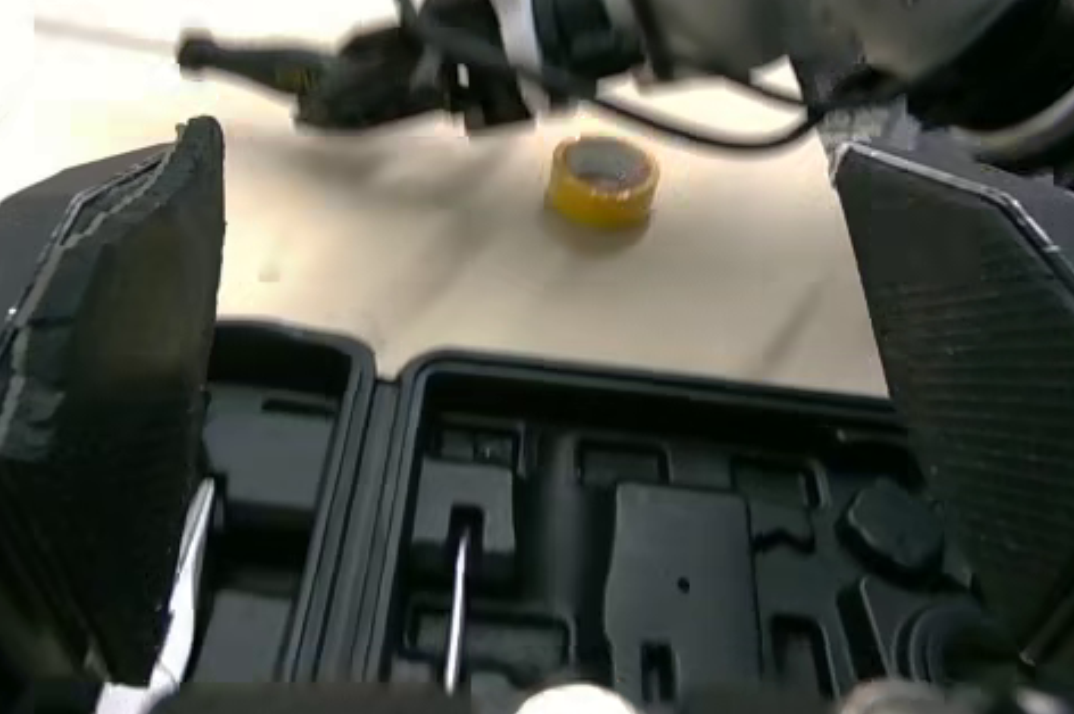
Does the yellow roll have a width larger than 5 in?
No.
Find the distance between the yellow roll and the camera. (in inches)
15.1 in.
